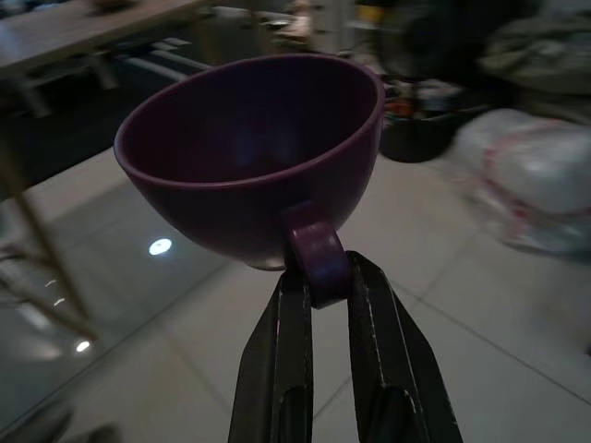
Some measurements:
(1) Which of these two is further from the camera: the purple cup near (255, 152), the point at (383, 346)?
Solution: the purple cup near (255, 152)
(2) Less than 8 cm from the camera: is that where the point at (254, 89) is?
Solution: no
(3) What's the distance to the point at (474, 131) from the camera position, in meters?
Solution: around 1.154 m
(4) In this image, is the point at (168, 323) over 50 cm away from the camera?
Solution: yes
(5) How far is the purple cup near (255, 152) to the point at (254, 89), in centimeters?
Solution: around 2.8 cm
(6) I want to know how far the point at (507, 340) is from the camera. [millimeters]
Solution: around 907 mm
